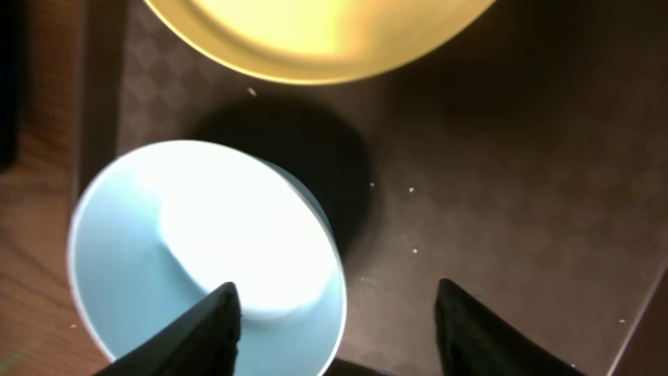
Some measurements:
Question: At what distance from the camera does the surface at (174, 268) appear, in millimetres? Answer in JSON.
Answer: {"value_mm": 184}

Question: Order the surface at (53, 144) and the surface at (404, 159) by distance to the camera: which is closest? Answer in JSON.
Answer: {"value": "surface at (404, 159)"}

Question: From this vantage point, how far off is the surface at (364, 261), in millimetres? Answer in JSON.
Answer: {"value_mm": 172}

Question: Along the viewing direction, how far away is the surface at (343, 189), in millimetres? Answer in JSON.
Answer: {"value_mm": 166}

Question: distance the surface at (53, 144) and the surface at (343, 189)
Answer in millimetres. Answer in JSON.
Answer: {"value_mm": 165}

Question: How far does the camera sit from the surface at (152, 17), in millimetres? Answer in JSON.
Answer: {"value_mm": 164}

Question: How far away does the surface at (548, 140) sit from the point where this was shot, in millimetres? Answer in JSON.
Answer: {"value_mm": 148}

